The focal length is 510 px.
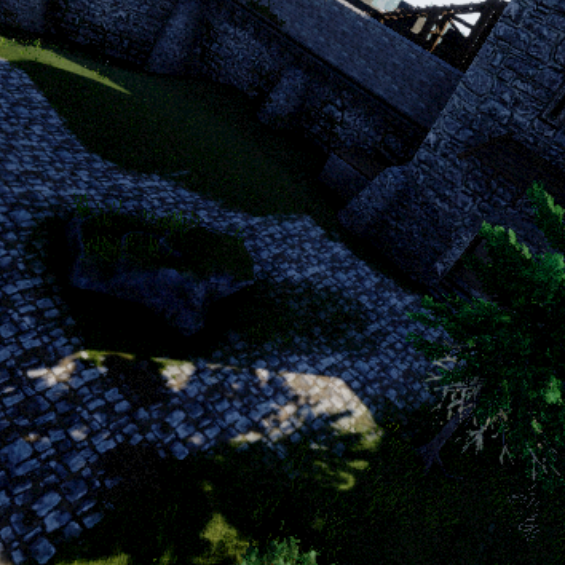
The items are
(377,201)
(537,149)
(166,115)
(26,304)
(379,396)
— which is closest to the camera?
(26,304)

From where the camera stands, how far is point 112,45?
2898 centimetres

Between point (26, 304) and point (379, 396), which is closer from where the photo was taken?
point (26, 304)

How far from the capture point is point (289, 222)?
62.0ft

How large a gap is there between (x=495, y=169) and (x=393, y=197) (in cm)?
412

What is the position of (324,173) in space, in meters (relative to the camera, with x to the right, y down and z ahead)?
(1.99, -5.11, 22.92)

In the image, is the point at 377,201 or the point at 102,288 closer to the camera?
the point at 102,288

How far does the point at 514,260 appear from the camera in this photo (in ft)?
33.9

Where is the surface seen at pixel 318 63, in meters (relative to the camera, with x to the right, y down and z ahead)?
(1.77, -10.70, 23.54)

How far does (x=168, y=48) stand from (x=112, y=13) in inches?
151

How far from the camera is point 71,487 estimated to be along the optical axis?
964 cm

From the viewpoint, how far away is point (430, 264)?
19.6 metres

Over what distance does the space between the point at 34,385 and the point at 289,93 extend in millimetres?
18721

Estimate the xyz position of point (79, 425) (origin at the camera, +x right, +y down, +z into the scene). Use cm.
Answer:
(-390, 267, 1046)

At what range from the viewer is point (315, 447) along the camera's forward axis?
12.3 metres

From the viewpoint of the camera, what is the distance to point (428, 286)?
1992 cm

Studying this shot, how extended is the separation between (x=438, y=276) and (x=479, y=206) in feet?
10.4

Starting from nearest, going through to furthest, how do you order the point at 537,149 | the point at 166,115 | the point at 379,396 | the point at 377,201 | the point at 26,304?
the point at 26,304
the point at 379,396
the point at 537,149
the point at 377,201
the point at 166,115

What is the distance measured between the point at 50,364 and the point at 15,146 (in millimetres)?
8035

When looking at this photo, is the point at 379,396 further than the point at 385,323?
No

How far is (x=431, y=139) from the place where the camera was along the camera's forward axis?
18.2 m

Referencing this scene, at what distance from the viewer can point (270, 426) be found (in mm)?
12153

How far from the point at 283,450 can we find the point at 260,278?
5847 mm
